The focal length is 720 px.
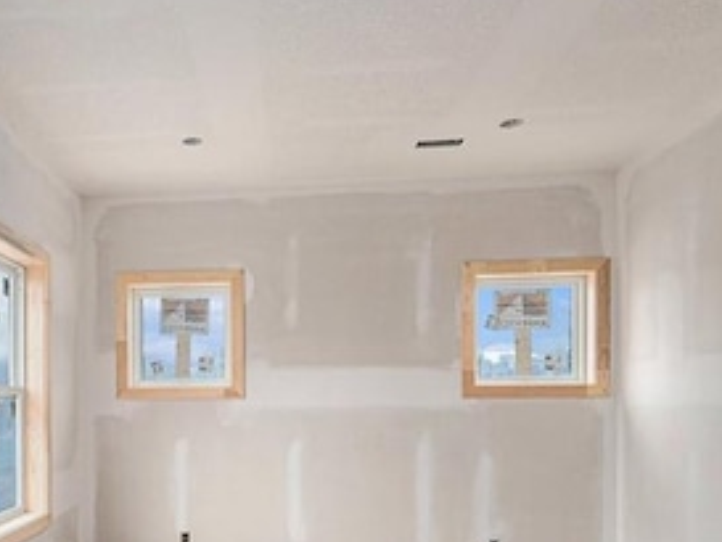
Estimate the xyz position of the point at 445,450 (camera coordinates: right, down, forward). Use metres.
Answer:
(0.52, 1.20, 4.89)

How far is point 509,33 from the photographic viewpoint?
3161 mm

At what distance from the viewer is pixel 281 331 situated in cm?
492

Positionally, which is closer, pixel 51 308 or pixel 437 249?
pixel 51 308

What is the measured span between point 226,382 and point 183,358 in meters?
0.35

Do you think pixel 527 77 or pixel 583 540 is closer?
pixel 527 77

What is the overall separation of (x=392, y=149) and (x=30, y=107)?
6.75ft

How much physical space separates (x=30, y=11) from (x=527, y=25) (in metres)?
1.85

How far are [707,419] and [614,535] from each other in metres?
1.30

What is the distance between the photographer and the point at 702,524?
4.03 m

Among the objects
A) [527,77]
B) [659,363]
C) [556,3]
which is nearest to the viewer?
[556,3]

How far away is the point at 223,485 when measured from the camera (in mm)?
4688

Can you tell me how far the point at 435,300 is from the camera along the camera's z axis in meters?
5.04

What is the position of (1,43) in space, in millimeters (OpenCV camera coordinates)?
(-1414, -903, 2720)

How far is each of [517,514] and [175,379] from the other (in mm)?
2422

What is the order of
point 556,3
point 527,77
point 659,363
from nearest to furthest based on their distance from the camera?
point 556,3 < point 527,77 < point 659,363

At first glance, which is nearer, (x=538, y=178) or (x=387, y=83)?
(x=387, y=83)

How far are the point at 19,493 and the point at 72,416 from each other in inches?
29.9

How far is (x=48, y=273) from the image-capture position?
13.2 feet

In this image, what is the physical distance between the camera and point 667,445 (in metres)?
4.43

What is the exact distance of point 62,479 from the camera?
13.4 ft

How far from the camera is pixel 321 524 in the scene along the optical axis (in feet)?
15.5

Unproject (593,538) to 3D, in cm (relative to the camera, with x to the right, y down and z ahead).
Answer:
(144, 174, 493)
